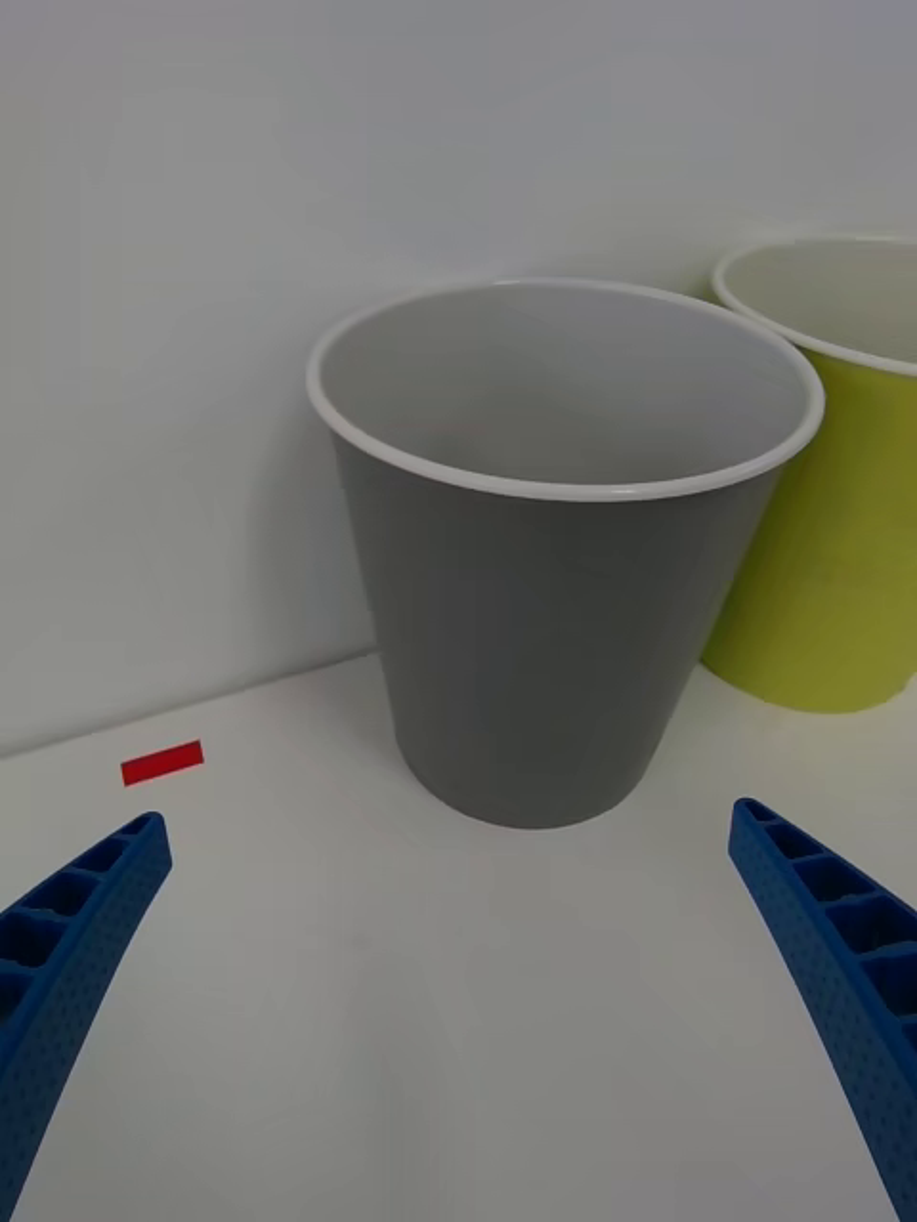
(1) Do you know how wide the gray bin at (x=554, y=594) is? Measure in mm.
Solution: I'd estimate 184 millimeters.
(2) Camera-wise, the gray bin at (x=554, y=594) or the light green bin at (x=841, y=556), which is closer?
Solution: That's the gray bin.
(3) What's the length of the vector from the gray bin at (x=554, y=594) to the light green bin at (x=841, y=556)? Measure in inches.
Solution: The distance is about 7.6 inches.
